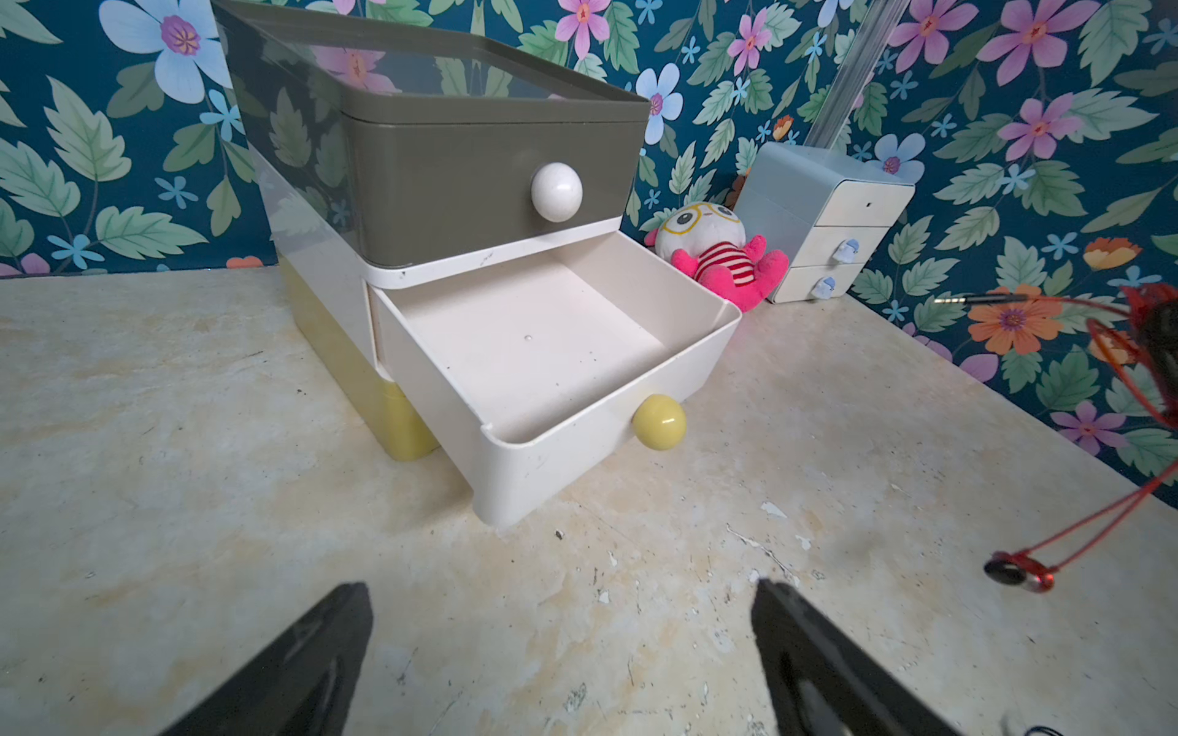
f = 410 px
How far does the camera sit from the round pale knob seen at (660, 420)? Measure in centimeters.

Its depth is about 22.2 centimeters.

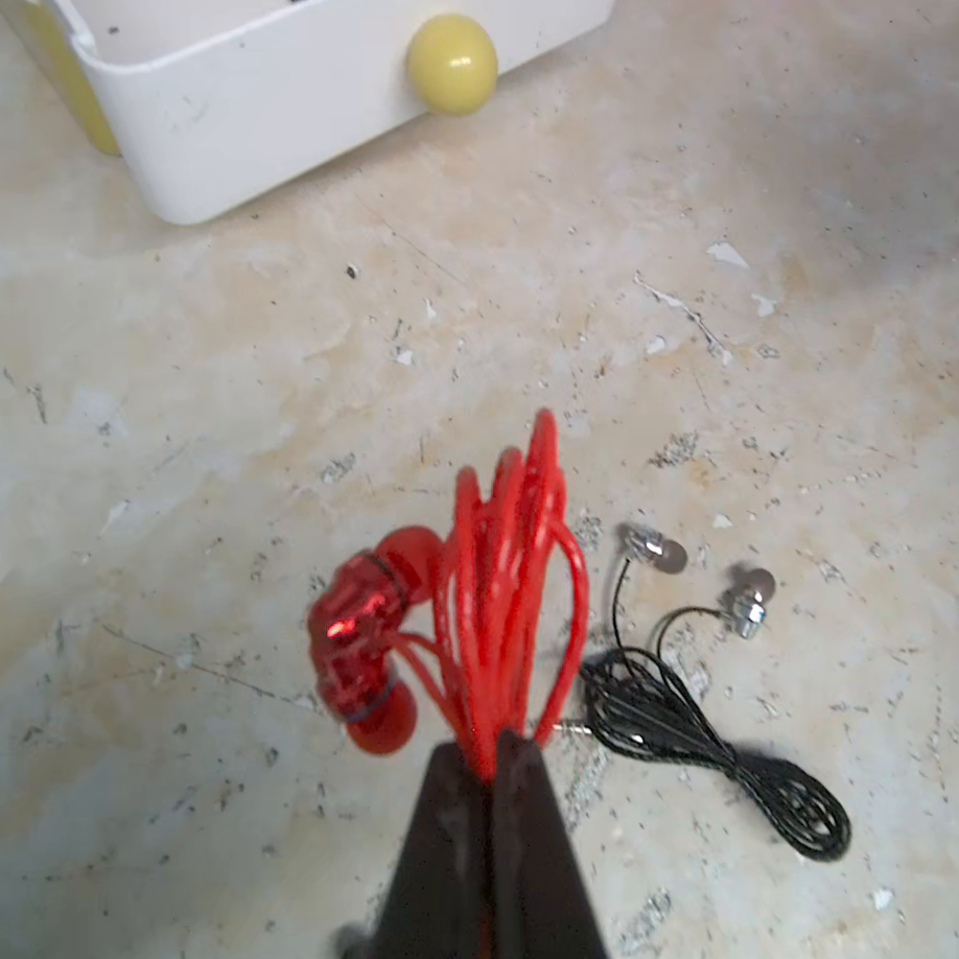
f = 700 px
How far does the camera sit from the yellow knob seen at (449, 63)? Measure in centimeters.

Its depth is about 22.4 centimeters.

